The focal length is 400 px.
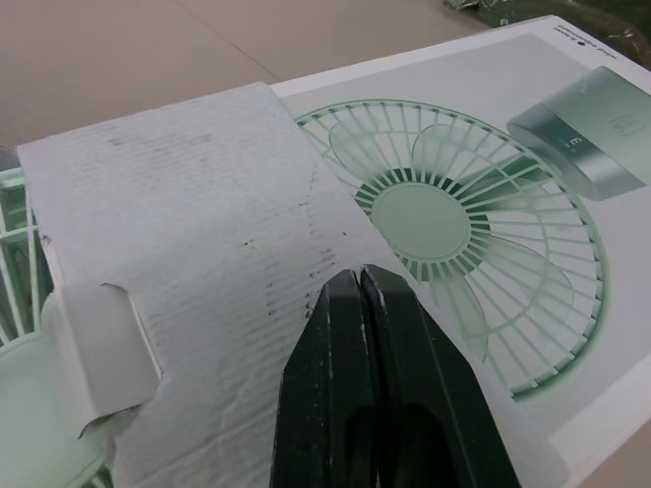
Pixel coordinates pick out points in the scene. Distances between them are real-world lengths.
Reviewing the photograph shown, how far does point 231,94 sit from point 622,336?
0.145 meters

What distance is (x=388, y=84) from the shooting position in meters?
0.154

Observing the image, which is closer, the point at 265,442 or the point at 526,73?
the point at 265,442

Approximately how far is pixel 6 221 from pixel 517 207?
6.06 inches

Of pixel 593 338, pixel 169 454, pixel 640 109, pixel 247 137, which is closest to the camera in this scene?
pixel 169 454

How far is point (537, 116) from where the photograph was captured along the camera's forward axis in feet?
0.495

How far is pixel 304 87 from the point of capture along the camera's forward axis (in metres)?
0.142

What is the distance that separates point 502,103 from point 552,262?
0.241 ft

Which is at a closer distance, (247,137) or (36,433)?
(36,433)

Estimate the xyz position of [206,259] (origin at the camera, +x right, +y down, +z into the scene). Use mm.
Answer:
(-32, 4, 106)

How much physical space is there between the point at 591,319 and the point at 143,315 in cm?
11.6

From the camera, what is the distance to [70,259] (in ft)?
0.326

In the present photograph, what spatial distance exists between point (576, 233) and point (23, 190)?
169 millimetres

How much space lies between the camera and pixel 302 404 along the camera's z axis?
60mm

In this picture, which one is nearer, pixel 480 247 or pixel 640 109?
pixel 480 247

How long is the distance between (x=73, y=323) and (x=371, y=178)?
0.095 m

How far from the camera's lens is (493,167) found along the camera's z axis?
13.1 centimetres

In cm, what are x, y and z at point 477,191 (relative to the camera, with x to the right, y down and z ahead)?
(4.9, -1.7, 12.5)

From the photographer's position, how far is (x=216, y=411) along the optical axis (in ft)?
0.280

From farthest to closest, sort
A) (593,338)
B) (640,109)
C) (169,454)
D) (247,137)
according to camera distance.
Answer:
(640,109), (247,137), (593,338), (169,454)

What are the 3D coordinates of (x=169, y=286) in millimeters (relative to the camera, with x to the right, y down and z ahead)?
(-40, 11, 100)

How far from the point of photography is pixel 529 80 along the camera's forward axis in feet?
0.542

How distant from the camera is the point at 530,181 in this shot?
13.0 centimetres
